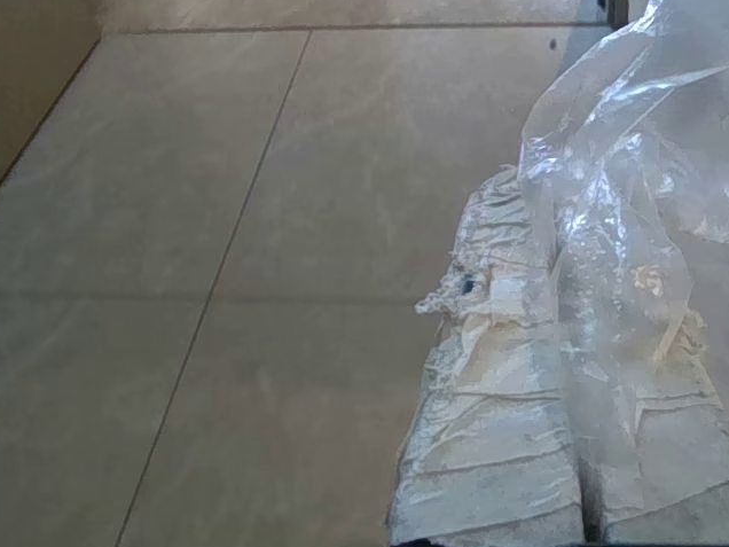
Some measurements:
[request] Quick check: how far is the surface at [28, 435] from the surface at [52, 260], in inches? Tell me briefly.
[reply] Around 10.7 inches, point to point.
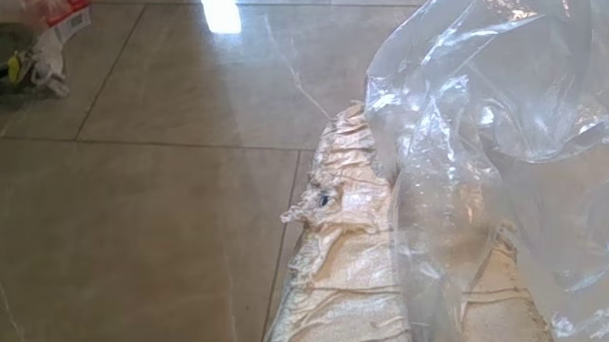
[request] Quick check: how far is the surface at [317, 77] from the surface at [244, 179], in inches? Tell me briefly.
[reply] Around 10.3 inches, point to point.
